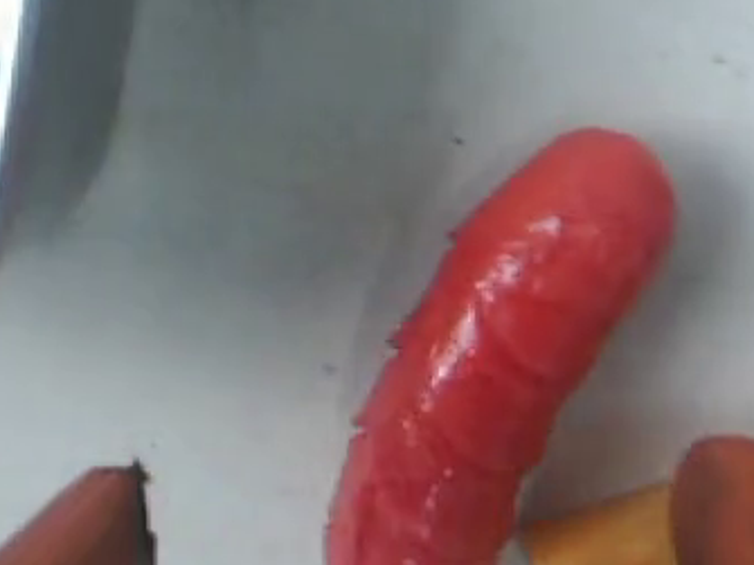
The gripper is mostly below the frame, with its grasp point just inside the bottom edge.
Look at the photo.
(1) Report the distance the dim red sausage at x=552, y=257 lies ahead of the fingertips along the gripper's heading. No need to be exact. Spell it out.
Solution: Four centimetres
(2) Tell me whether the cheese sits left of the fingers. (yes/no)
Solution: No
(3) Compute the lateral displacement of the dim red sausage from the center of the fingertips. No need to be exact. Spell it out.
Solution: Two centimetres right
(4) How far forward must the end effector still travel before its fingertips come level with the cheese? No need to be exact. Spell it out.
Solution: Four centimetres
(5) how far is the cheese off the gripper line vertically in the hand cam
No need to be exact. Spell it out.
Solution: Three centimetres down
